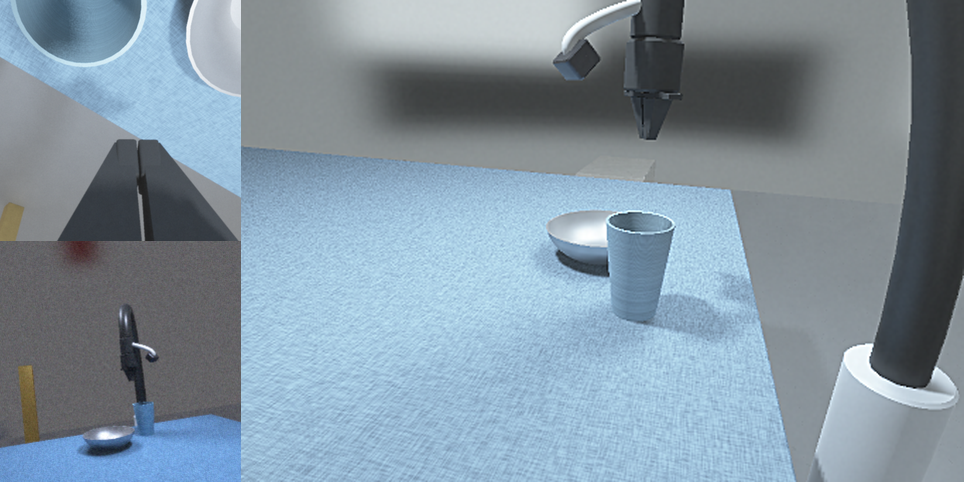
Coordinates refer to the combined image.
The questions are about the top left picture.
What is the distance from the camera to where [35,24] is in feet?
0.563

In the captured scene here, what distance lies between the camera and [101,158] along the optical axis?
189.9 cm

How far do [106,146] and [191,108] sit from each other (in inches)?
57.92

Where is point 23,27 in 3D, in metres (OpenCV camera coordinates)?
(-0.059, -0.057, 0.159)

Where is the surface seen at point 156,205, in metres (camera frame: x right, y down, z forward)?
(0.011, 0.025, 0.079)

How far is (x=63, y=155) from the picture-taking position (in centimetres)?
187.2

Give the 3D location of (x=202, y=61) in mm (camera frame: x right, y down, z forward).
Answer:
(82, -59, 269)

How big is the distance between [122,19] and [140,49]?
0.111 m

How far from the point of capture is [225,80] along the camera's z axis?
0.932ft

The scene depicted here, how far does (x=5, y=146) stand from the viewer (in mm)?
1801

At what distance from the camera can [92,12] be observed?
0.720ft

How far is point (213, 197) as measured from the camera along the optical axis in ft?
7.504

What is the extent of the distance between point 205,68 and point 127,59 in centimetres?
8.7

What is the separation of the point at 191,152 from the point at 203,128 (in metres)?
0.057

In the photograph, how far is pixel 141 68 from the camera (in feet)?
1.033

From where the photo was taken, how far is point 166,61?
12.14 inches

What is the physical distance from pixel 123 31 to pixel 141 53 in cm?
12.4
